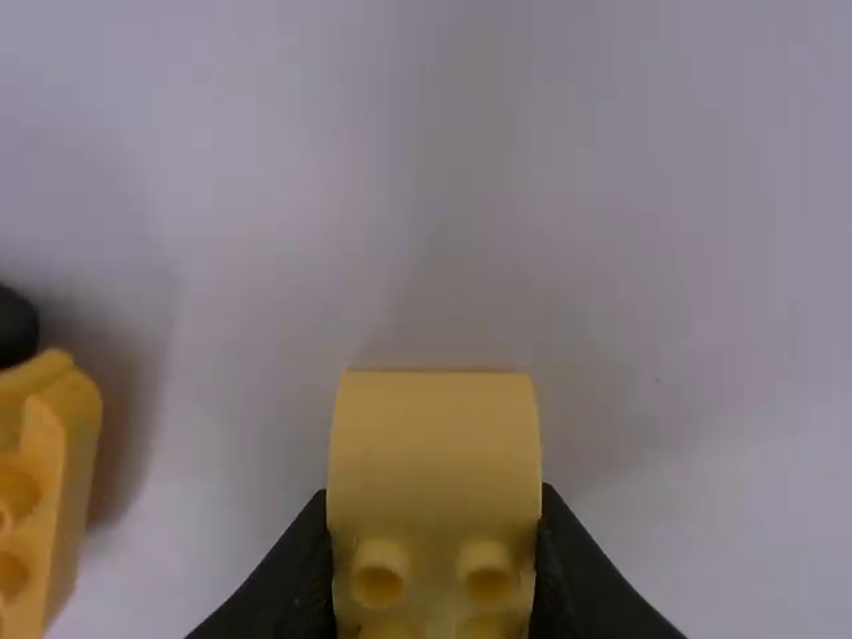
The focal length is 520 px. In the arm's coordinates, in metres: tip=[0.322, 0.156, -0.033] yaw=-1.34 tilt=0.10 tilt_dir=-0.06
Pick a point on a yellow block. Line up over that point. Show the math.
Yellow block: pixel (437, 445)
Going straight down, the gripper lands at: (431, 517)
Offset right in the picture ≈ 0.001 m
Offset up in the picture ≈ 0.022 m
Picture right, in the arm's axes = (cos(yaw), sin(yaw)) = (cos(-1.34), sin(-1.34)) = (0.229, -0.973)
Picture up, in the arm's axes = (-sin(yaw), cos(yaw)) = (0.973, 0.229)
Move = offset right × picture right + offset up × picture up = 0.001 × (0.229, -0.973) + 0.022 × (0.973, 0.229) = (0.022, 0.004) m
Goal = tip + move = (0.322, 0.156) + (0.022, 0.004) = (0.344, 0.160) m
Distance to move = √(0.022² + 0.004²) = 0.022 m
Lined up before moving (within 0.02 m)? 0.022 ≥ 0.02, so no
